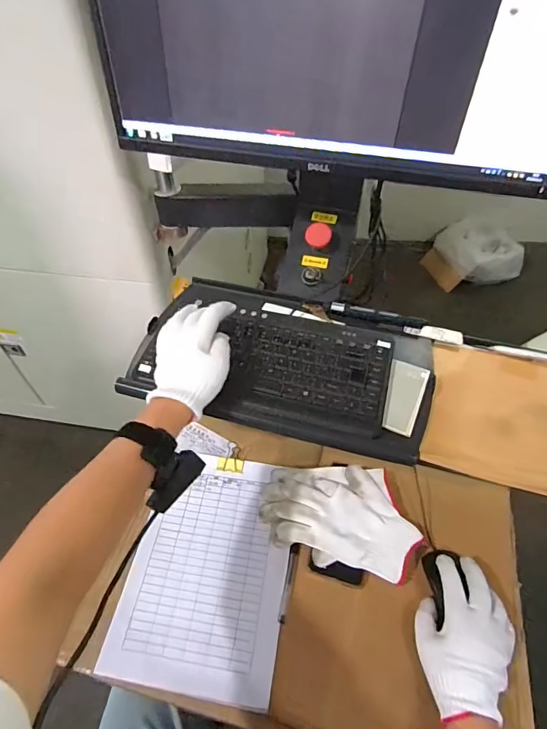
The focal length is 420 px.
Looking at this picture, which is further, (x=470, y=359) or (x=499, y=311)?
(x=499, y=311)

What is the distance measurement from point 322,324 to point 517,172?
0.288m

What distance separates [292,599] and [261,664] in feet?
0.259

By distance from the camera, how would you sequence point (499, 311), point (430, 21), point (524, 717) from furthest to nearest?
1. point (499, 311)
2. point (524, 717)
3. point (430, 21)

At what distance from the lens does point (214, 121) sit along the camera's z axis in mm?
526

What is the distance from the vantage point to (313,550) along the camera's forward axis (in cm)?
56.5

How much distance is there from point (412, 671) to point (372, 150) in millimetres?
610

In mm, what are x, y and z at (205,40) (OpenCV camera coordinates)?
(-76, -363, 469)

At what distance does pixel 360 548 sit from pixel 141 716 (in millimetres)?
375

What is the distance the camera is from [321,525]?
0.563 meters

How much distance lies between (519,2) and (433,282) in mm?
1576

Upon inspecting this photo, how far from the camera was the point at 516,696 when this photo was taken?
1.547 feet

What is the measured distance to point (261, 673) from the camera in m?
0.494

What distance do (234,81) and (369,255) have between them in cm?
32.3

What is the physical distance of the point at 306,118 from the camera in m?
0.497

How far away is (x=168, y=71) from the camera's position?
1.633 ft

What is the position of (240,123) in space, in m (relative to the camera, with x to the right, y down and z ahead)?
(-0.041, -0.299, 0.520)

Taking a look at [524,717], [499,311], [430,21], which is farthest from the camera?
[499,311]

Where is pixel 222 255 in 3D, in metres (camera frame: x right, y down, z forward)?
(-0.181, -0.388, 1.493)

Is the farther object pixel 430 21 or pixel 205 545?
pixel 205 545

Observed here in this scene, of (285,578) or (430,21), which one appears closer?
(430,21)

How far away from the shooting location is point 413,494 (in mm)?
610

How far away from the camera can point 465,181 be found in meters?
0.507
